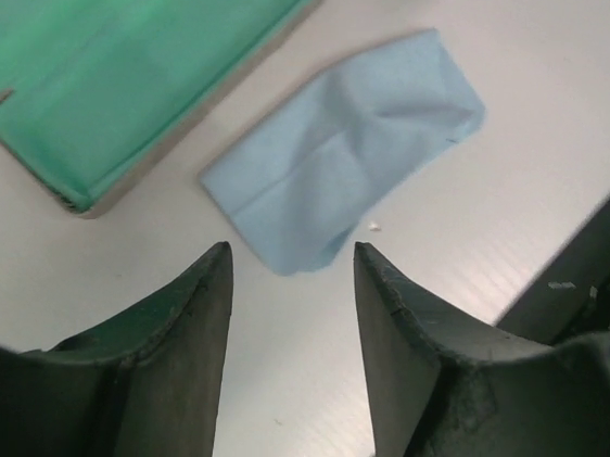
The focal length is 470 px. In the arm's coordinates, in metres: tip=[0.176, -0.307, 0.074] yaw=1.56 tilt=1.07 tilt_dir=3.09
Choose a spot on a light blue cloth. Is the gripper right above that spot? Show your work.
Light blue cloth: at (389, 106)
Spot straight below the gripper: (284, 264)
Gap right in the image ~ 0.049 m
Gap up in the image ~ 0.074 m
Image right, in the arm's axes = (cos(yaw), sin(yaw)) = (cos(1.56), sin(1.56)) = (0.011, 1.000)
Image up, in the arm's axes = (-sin(yaw), cos(yaw)) = (-1.000, 0.011)
Move = gap right * image right + gap up * image up = 0.049 * (0.011, 1.000) + 0.074 * (-1.000, 0.011) = (-0.073, 0.050) m
Target = tip + move = (0.176, -0.307) + (-0.073, 0.050) = (0.103, -0.257) m
Distance to move = sqrt((-0.073)**2 + 0.050**2) = 0.088 m
Lined up (within 0.02 m)? 0.088 >= 0.02, so no
